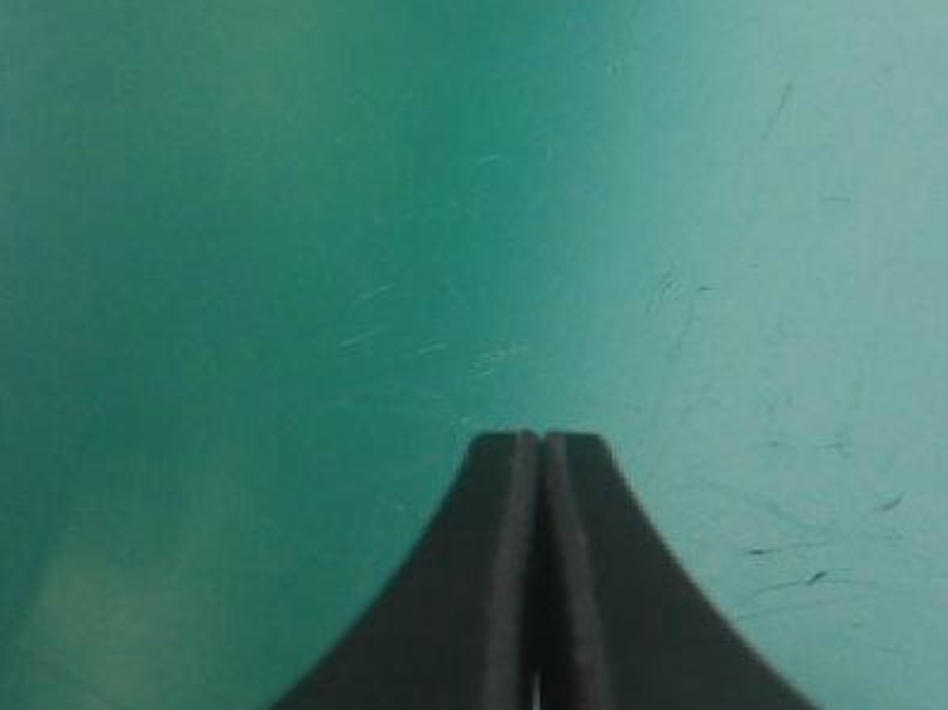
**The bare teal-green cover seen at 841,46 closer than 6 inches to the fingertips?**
no

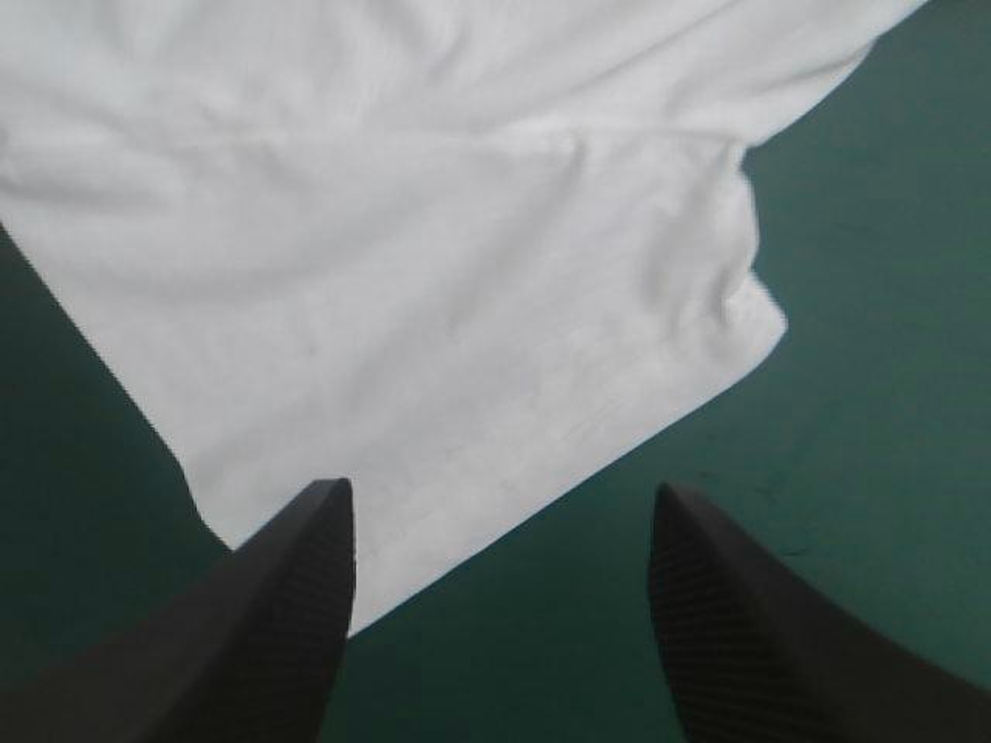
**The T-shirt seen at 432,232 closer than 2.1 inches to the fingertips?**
no

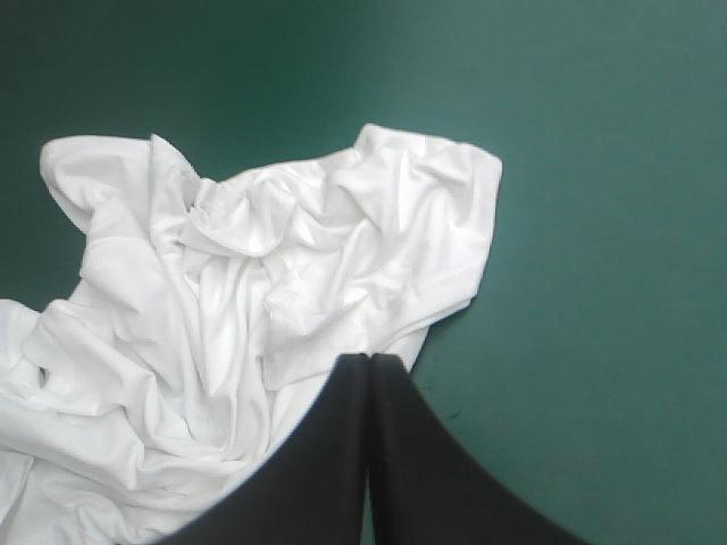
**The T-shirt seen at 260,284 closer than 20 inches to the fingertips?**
yes

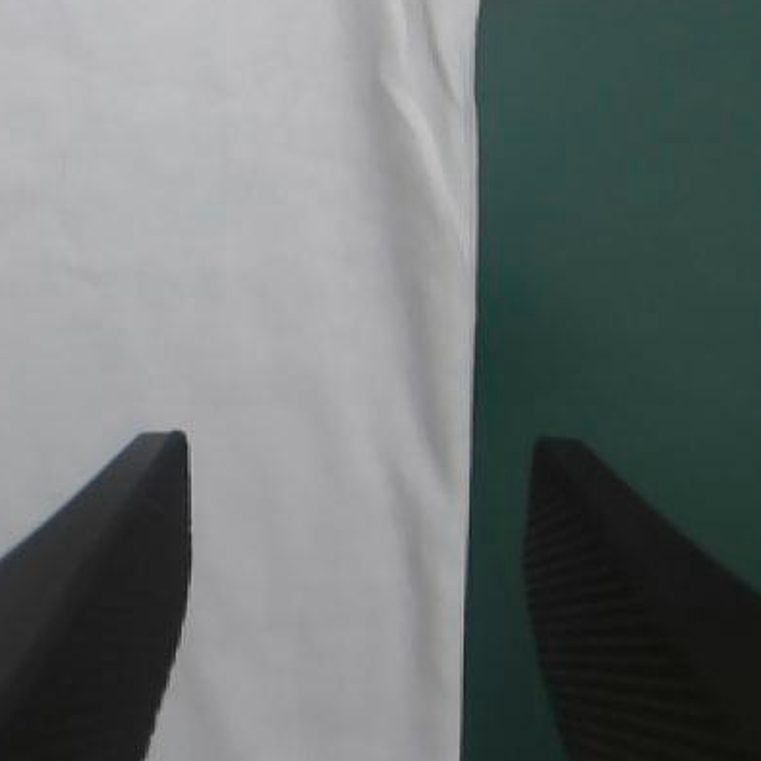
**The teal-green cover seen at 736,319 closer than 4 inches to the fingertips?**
no

